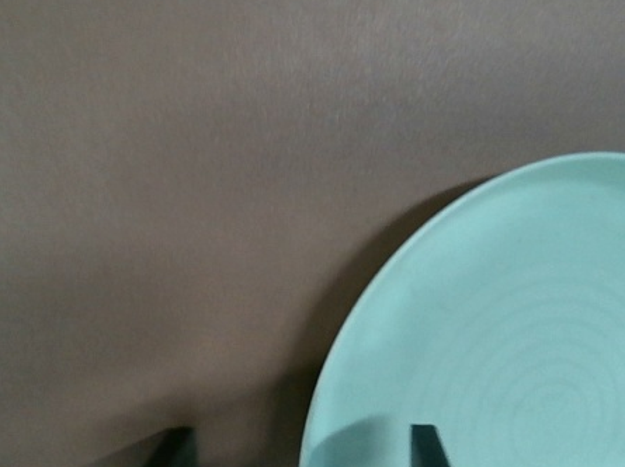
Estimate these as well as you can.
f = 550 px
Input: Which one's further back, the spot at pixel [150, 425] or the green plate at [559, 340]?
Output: The green plate at [559, 340]
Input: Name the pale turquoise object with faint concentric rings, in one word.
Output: Plate
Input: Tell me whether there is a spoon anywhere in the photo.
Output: No, there isn't.
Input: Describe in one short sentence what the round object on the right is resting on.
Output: The plate is on a plain brownish surface.
